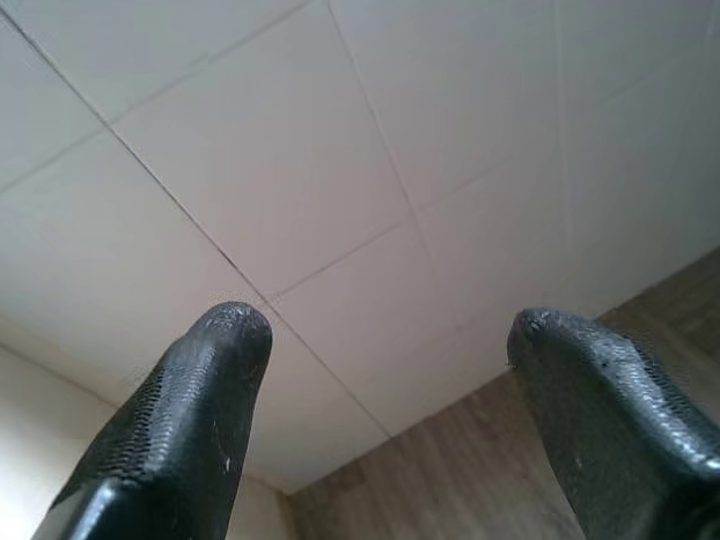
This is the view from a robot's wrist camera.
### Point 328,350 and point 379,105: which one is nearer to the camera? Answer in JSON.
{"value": "point 379,105"}

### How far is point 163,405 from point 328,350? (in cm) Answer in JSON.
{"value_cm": 58.2}

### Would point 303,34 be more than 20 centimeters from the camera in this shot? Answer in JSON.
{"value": true}

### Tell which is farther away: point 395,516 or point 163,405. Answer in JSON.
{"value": "point 395,516"}

